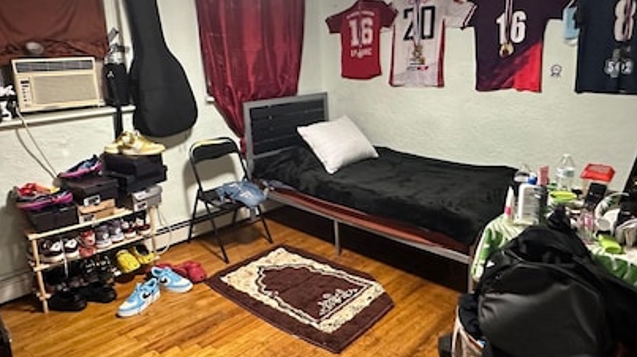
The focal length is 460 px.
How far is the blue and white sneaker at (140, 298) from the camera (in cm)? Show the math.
Opposite edges: (157, 279), (119, 317)
Real size across the line of sight ≈ 32.6 cm
Size in pixels = √((157 − 119)² + (317 − 279)²) = 54 px
Depth = focal length × real size / size in pixels = 460 × 32.6 / 54 = 277.7 cm
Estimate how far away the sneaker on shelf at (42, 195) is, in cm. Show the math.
Opposite edges: (11, 195), (73, 199)
Real size across the line of sight ≈ 36.2 cm
Size in pixels = √((73 − 11)² + (199 − 195)²) = 62 px
Depth = focal length × real size / size in pixels = 460 × 36.2 / 62 = 268.6 cm
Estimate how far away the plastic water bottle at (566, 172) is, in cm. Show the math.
Opposite edges: (567, 153), (564, 190)
Real size across the line of sight ≈ 17.1 cm
Size in pixels = √((567 − 564)² + (190 − 153)²) = 37 px
Depth = focal length × real size / size in pixels = 460 × 17.1 / 37 = 212.6 cm
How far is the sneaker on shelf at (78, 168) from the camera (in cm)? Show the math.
Opposite edges: (58, 178), (101, 157)
Real size across the line of sight ≈ 30.8 cm
Size in pixels = √((101 − 58)² + (178 − 157)²) = 48 px
Depth = focal length × real size / size in pixels = 460 × 30.8 / 48 = 295.2 cm
